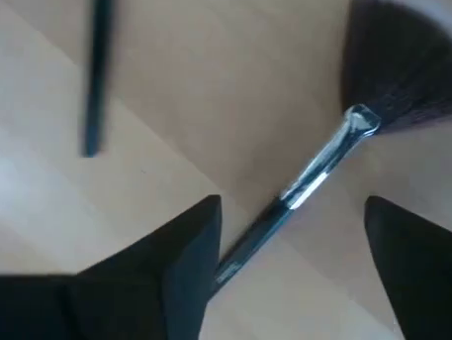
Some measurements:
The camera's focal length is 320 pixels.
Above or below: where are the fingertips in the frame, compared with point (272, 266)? In the frame, the fingertips are above point (272, 266).
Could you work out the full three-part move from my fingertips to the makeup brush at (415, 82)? It needs 0.036 m to the right, 0.044 m up and 0.006 m forward.
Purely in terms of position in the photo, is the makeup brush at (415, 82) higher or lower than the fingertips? The makeup brush at (415, 82) is higher in the photo.
